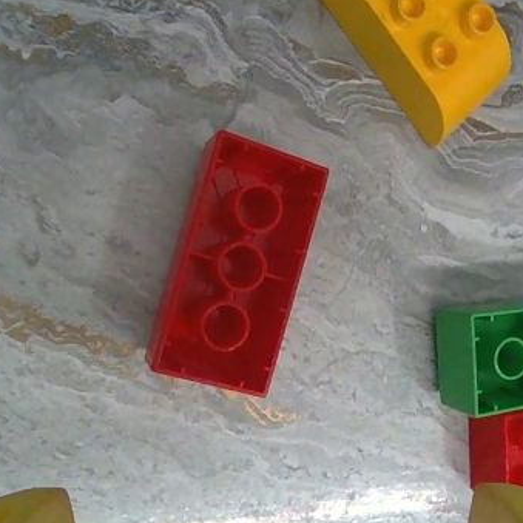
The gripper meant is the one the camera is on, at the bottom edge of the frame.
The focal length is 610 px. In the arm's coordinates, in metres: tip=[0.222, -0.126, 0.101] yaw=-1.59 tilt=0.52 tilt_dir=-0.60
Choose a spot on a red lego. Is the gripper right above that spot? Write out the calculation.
Red lego: at (238, 263)
Spot straight below the gripper: (179, 406)
Offset right in the image ~ 0.013 m
Offset up in the image ~ 0.042 m
Image right, in the arm's axes = (cos(yaw), sin(yaw)) = (cos(-1.59), sin(-1.59)) = (-0.019, -1.000)
Image up, in the arm's axes = (-sin(yaw), cos(yaw)) = (1.000, -0.019)
Move = offset right * image right + offset up * image up = 0.013 * (-0.019, -1.000) + 0.042 * (1.000, -0.019) = (0.042, -0.014) m
Goal = tip + move = (0.222, -0.126) + (0.042, -0.014) = (0.264, -0.140) m
Distance to move = sqrt(0.042**2 + (-0.014)**2) = 0.044 m
Lined up (within 0.02 m)? 0.044 >= 0.02, so no
